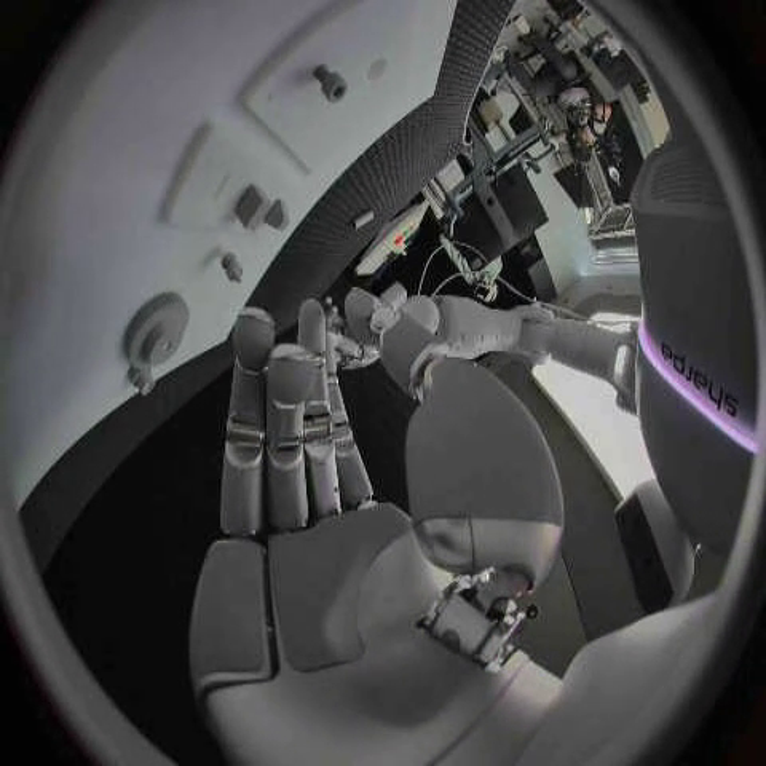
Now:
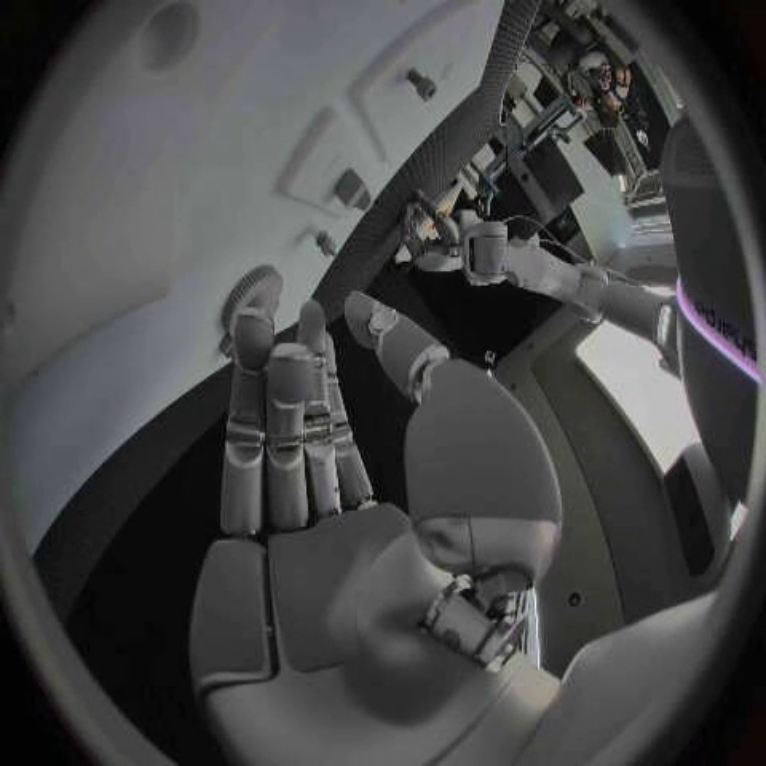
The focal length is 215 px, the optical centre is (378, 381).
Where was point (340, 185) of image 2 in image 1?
[241, 204]
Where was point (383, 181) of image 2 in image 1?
[314, 193]
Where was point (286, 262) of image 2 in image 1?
[190, 288]
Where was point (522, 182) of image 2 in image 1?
[487, 207]
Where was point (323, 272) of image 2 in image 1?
[249, 289]
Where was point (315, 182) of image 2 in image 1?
[206, 204]
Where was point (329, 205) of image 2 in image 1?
[232, 225]
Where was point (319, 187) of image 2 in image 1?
[212, 208]
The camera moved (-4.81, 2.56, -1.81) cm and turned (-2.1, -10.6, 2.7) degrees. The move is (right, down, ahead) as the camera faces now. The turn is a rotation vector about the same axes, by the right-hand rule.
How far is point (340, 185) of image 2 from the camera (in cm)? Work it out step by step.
Same point in image 1: (241, 204)
Lens distortion: too large to triangulate
Depth by eye: about 14.3 cm
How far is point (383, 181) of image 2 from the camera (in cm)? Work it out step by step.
Same point in image 1: (314, 193)
Lens distortion: too large to triangulate
Depth by eye: about 21.1 cm
